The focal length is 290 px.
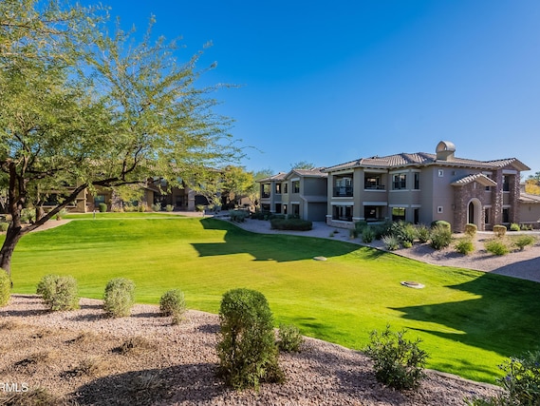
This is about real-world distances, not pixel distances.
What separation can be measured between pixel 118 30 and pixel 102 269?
1267 centimetres

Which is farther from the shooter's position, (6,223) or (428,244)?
(6,223)

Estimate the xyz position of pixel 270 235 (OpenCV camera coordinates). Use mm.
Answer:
(-33, 3443, 30663)

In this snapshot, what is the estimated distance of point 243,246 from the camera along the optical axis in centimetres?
2473

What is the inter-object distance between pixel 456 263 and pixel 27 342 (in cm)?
1996

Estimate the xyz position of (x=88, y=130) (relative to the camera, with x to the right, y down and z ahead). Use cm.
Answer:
(-430, -171, 671)

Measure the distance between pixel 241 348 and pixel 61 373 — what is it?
9.26 feet

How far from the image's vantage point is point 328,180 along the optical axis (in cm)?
3567

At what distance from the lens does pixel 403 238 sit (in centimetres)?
2157

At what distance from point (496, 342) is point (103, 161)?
12.1 m

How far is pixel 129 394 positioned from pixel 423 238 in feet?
71.5

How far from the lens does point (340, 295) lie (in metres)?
12.1

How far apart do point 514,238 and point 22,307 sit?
2680 cm

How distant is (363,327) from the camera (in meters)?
7.61

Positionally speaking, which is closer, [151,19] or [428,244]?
[151,19]

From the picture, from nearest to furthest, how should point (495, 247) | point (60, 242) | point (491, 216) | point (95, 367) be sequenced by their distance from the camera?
point (95, 367), point (495, 247), point (60, 242), point (491, 216)

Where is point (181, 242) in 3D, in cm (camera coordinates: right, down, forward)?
(-836, 377, 2696)

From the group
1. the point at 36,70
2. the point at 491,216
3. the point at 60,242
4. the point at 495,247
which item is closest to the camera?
the point at 36,70

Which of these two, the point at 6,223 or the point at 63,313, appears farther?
the point at 6,223

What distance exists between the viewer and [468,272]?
1607 cm

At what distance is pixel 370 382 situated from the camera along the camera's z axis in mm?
4461

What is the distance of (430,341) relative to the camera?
24.1ft

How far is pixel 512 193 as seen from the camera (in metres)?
30.4
